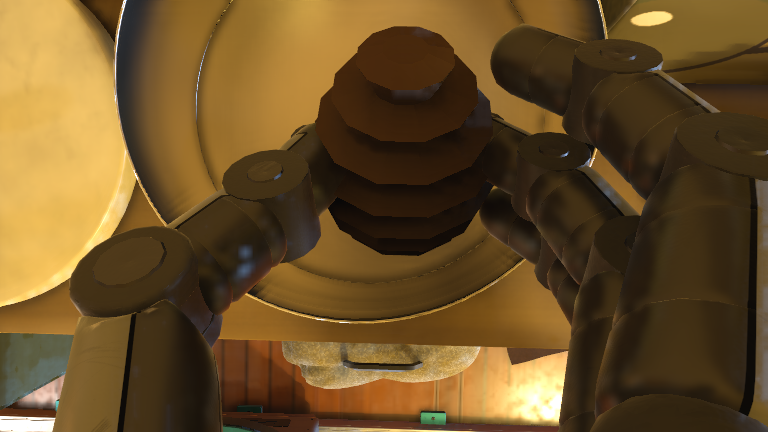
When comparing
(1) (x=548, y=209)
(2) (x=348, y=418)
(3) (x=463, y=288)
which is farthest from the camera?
(2) (x=348, y=418)

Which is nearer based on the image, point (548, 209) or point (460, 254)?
point (548, 209)

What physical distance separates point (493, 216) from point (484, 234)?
14.2 cm

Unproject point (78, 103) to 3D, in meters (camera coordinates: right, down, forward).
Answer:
(-0.163, -0.060, 0.268)

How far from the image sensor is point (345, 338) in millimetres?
289

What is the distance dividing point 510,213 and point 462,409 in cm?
115.9

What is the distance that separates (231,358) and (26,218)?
99.9 cm

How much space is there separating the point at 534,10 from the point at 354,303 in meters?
0.172

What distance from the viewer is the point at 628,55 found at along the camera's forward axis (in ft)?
0.313

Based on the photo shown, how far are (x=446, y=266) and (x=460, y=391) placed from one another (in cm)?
99.8

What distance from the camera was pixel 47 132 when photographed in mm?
269

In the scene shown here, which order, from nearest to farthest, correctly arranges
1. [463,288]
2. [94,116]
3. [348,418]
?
[463,288] → [94,116] → [348,418]

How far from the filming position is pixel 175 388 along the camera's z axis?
0.240 feet

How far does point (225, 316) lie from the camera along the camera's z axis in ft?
0.951

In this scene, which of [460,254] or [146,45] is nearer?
[146,45]

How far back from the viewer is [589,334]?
78 mm

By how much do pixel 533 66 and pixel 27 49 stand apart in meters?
0.279

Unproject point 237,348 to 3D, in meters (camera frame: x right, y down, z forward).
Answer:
(-0.349, 0.315, 1.195)

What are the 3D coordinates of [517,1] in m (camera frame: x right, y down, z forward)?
(0.071, -0.114, 0.266)

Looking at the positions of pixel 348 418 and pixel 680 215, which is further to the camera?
pixel 348 418

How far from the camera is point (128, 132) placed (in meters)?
0.205

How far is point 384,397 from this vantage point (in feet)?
3.914

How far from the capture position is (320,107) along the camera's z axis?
0.128 metres
